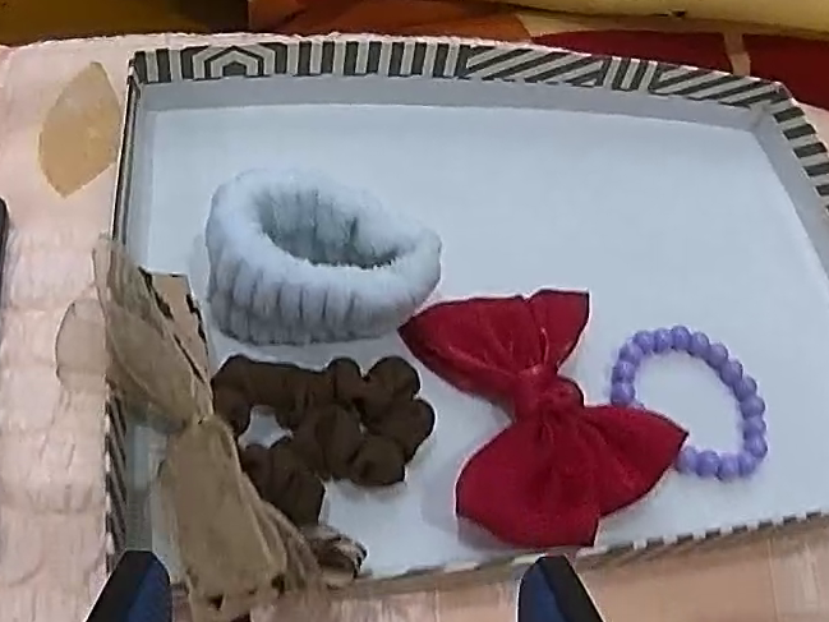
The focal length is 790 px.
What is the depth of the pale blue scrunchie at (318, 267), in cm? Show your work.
Physical size ≈ 5.9 cm
Edges: (308, 170), (323, 343)
Size in the image = √((323 − 308)² + (343 − 170)²) = 174 px
Distance from the camera = focal length × physical size ÷ size in the image = 790 × 5.9 ÷ 174 = 26.8 cm
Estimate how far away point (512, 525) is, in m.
0.228
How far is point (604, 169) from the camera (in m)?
0.343
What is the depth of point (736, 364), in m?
0.290
